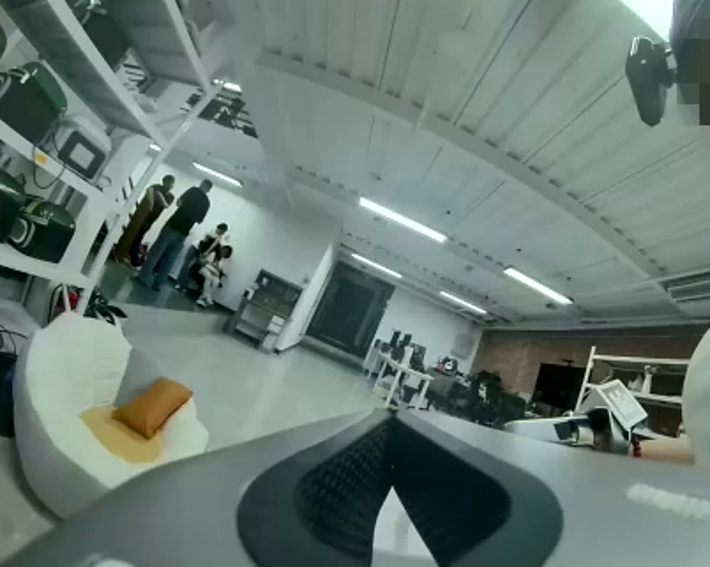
[request] distance camera the spot at pixel x=410, y=205
[reply] About 353 cm.
[request] How far is the spot at pixel x=294, y=152 from where the picture was taken?
[reply] About 350 cm.
[request] Please give distance of the spot at pixel x=410, y=205 from the spot at pixel x=181, y=101.
[reply] About 287 cm.
[request] How far off is the spot at pixel x=260, y=101 from whoever took this picture?
[reply] About 248 cm.
